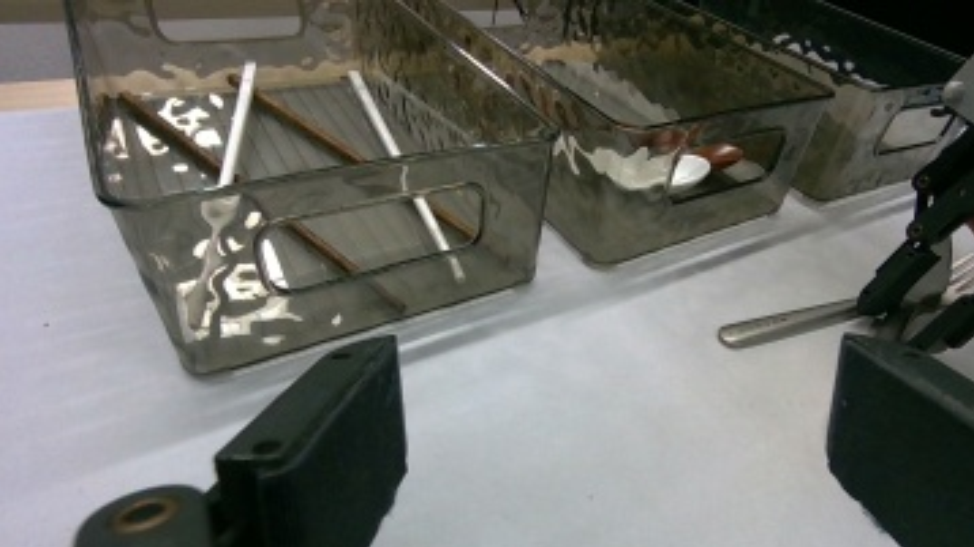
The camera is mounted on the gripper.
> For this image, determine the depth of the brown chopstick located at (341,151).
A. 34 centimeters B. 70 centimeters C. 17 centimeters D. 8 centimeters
A.
